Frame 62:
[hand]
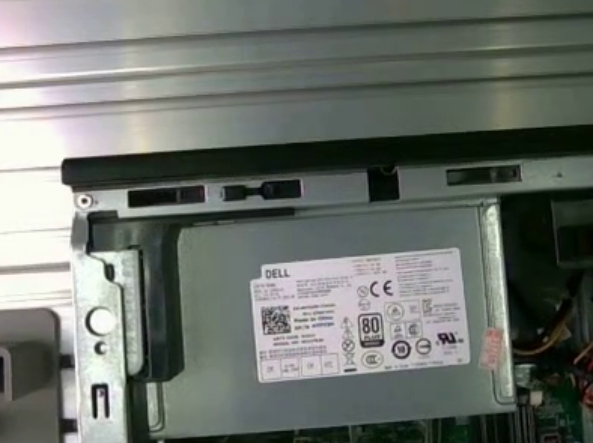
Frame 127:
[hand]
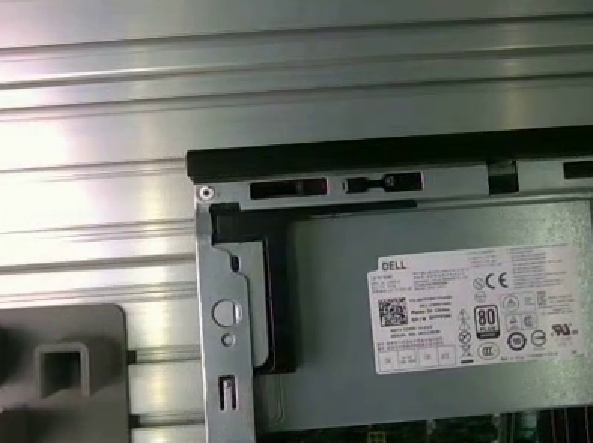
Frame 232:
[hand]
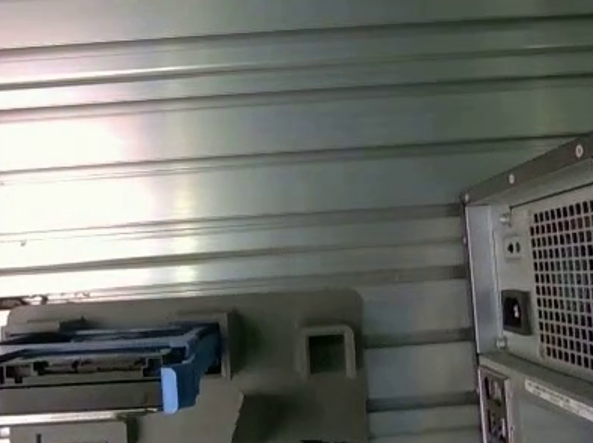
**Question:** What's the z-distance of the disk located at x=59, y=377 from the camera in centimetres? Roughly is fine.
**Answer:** Depth: 21 cm.

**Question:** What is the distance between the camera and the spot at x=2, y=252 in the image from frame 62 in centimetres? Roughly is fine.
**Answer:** Depth: 37 cm.

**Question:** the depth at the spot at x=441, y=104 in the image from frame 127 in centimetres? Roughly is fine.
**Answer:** 39 cm from the camera.

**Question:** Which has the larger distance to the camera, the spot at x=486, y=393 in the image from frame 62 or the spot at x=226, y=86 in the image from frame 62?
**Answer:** The spot at x=226, y=86 in the image from frame 62 lies farther out.

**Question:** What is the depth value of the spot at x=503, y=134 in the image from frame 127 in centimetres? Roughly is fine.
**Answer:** I'd estimate 21 cm.

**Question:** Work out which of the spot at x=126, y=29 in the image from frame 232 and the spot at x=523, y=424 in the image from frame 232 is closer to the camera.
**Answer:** The closer one is the spot at x=523, y=424 in the image from frame 232.

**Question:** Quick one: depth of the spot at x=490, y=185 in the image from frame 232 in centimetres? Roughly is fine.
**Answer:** 33 cm, roughly.

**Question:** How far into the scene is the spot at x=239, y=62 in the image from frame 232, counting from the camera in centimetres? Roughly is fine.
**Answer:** 38 cm or so.

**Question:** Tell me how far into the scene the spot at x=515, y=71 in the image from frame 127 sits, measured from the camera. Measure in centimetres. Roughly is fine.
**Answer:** It's about 39 cm away.

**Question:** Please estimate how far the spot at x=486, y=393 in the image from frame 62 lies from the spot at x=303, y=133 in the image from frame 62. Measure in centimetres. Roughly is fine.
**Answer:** Just about 22 cm.

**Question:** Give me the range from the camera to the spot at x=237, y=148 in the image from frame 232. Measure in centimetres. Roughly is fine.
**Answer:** Roughly 38 cm from the viewpoint.

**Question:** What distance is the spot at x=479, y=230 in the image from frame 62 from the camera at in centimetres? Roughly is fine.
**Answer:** Estimated at 22 cm.

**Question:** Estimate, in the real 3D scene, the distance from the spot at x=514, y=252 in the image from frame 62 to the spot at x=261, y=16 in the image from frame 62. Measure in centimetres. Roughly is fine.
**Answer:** Best guess: 22 cm.

